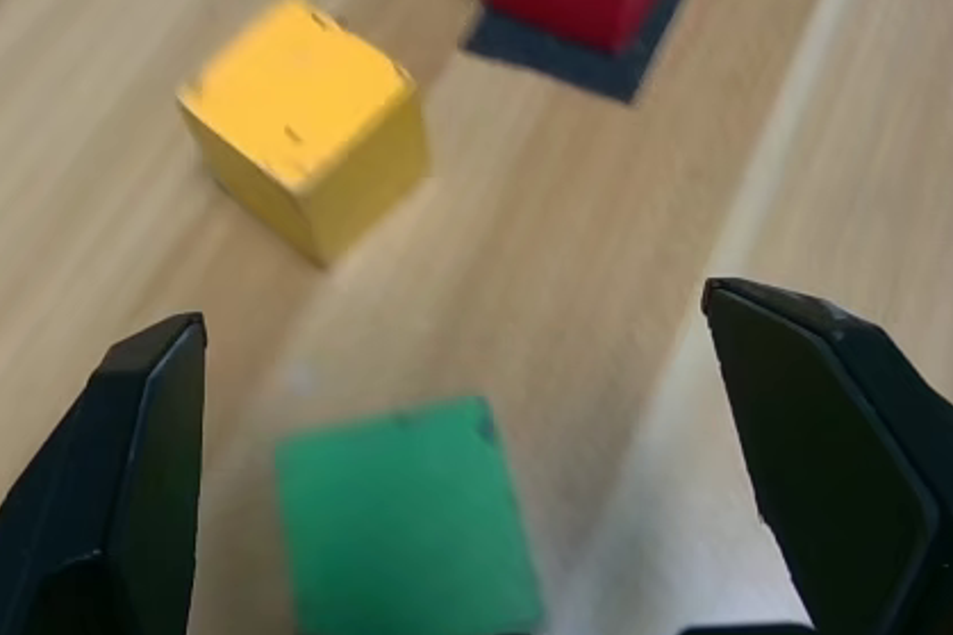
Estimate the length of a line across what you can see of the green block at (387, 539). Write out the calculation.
Physical span ≈ 4.1 cm
Edges: (288, 561), (517, 511)
Span in the image = √((517 - 288)² + (561 - 511)²) = 234 px
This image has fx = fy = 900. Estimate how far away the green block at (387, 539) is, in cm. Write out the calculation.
Distance from the camera = focal length · physical span / span in the image = 900 · 4.1 / 234 = 15.8 cm
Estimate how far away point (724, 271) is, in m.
0.200
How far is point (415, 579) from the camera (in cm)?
15.5
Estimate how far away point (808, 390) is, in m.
0.096
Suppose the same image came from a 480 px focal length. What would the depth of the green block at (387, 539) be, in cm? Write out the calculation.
Distance from the camera = focal length · physical span / span in the image = 480 · 4.1 / 234 = 8.4 cm
